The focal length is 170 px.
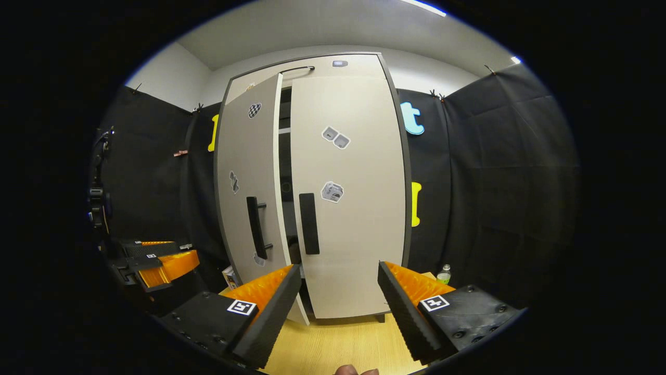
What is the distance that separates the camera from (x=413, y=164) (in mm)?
1003

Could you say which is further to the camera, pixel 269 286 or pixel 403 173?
pixel 403 173

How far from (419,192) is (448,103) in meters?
0.873

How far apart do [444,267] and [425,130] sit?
0.997m

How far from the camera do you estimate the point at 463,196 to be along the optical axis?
87.6 cm

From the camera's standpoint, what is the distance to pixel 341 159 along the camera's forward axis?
1.215 ft

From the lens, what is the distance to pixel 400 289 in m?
0.088

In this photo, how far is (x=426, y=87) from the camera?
1.006 m

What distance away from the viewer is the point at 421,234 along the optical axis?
1.011 meters

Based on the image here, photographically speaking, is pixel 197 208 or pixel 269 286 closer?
pixel 269 286

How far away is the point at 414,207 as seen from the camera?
1.005 metres

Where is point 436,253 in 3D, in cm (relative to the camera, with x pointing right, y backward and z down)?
(77.2, -101.3, 53.5)

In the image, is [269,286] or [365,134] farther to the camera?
[365,134]

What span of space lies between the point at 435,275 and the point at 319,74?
1.592 metres

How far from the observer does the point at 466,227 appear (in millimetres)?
821

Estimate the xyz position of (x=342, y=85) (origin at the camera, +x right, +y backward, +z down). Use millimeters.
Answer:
(22, -364, -322)

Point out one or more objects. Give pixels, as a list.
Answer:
- shoe cabinet (312, 64)

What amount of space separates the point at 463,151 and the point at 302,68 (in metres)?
1.100
